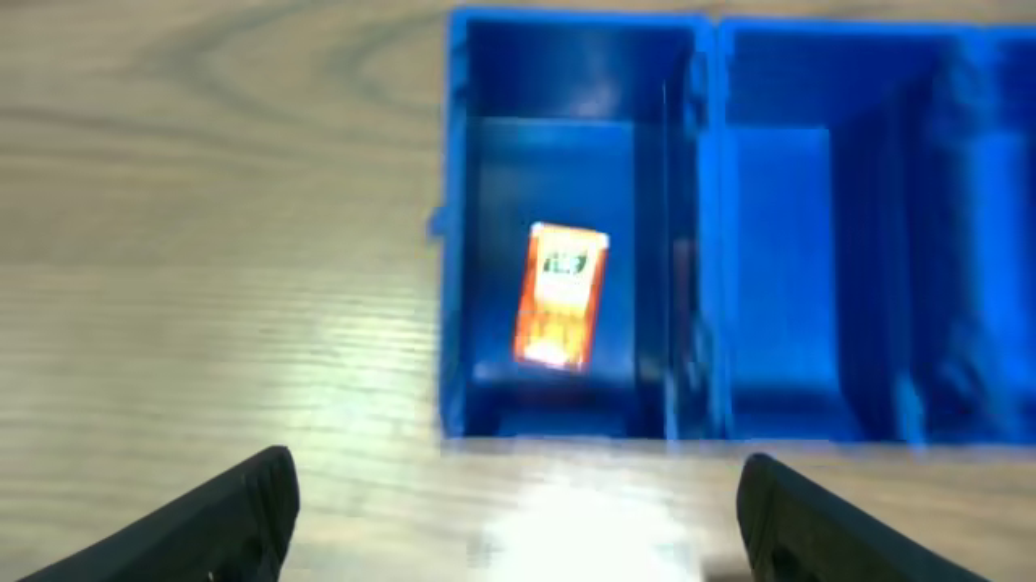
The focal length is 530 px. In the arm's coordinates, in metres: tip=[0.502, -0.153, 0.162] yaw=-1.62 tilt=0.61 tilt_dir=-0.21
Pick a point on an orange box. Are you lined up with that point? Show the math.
Orange box: at (567, 249)
Going straight down, the gripper lands at: (491, 414)
Error right in the picture: about 0.029 m
Error up in the picture: about 0.069 m
Picture right, in the arm's axes = (cos(yaw), sin(yaw)) = (cos(-1.62), sin(-1.62)) = (-0.049, -0.999)
Picture up, in the arm's axes = (-sin(yaw), cos(yaw)) = (0.999, -0.049)
Move = error right * picture right + error up * picture up = 0.029 * (-0.049, -0.999) + 0.069 * (0.999, -0.049) = (0.068, -0.032) m
Target = tip + move = (0.502, -0.153) + (0.068, -0.032) = (0.570, -0.185) m
Distance to move = sqrt(0.068^2 + (-0.032)^2) = 0.075 m
Lined up (within 0.02 m)? 0.075 >= 0.02, so no
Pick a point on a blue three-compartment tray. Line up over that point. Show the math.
Blue three-compartment tray: at (793, 156)
Going straight down, the gripper lands at: (491, 414)
Error right in the picture: about 0.152 m
Error up in the picture: about 0.133 m
Picture right, in the arm's axes = (cos(yaw), sin(yaw)) = (cos(-1.62), sin(-1.62)) = (-0.049, -0.999)
Picture up, in the arm's axes = (-sin(yaw), cos(yaw)) = (0.999, -0.049)
Move = error right * picture right + error up * picture up = 0.152 * (-0.049, -0.999) + 0.133 * (0.999, -0.049) = (0.125, -0.158) m
Target = tip + move = (0.502, -0.153) + (0.125, -0.158) = (0.627, -0.311) m
Distance to move = sqrt(0.125^2 + (-0.158)^2) = 0.201 m
Already lined up (within 0.02 m)? 0.201 >= 0.02, so no
